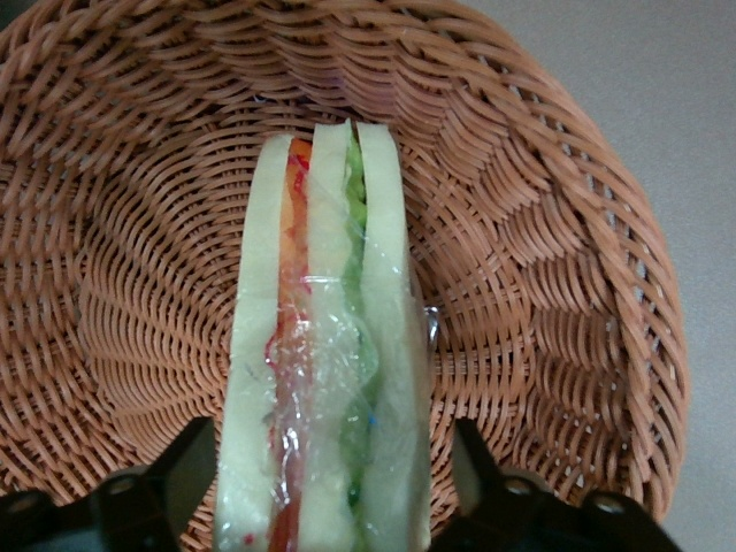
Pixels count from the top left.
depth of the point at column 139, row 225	195 mm
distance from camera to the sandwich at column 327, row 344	109 mm
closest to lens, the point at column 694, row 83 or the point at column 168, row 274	the point at column 694, row 83
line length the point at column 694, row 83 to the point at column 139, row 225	223 mm
